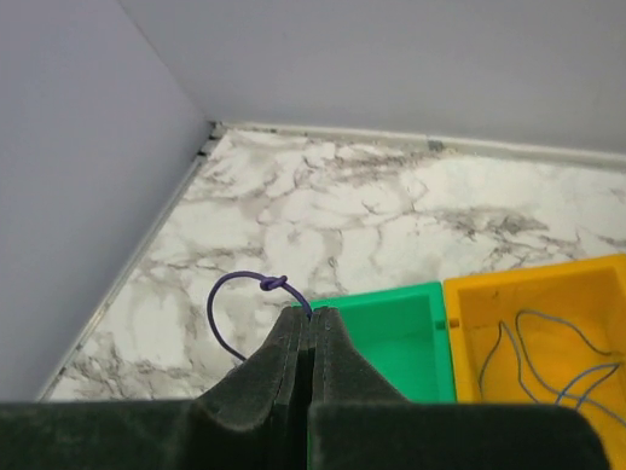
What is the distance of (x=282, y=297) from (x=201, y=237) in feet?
0.494

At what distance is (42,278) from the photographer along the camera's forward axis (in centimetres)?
56.1

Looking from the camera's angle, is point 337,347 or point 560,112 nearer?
point 337,347

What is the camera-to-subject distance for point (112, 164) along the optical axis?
2.004ft

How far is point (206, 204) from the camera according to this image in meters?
0.601

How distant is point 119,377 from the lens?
1.644ft

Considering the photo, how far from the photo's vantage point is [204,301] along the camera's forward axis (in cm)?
51.4

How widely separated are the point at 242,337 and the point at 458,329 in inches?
9.26

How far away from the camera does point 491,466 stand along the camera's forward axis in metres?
0.030

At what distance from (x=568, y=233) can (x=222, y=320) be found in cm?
33.9

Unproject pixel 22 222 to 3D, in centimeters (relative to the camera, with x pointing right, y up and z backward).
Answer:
(-32.1, 1.3, -53.4)

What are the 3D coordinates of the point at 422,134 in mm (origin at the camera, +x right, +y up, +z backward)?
(123, 112, -531)

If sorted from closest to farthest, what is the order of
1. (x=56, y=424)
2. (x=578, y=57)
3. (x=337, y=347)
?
(x=56, y=424)
(x=337, y=347)
(x=578, y=57)

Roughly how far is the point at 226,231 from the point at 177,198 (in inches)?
5.31

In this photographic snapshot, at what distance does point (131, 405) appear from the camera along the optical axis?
3.4 cm

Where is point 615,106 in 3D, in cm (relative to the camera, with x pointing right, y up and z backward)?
(25.6, 10.8, -39.1)

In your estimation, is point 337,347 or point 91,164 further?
point 91,164

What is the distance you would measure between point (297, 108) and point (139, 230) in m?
0.272

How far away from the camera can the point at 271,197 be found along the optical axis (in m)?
0.564

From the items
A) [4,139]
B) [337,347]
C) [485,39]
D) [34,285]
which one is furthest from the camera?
[34,285]

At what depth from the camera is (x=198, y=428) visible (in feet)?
0.121

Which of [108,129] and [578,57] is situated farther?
[108,129]

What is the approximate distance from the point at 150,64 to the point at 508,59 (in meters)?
0.448
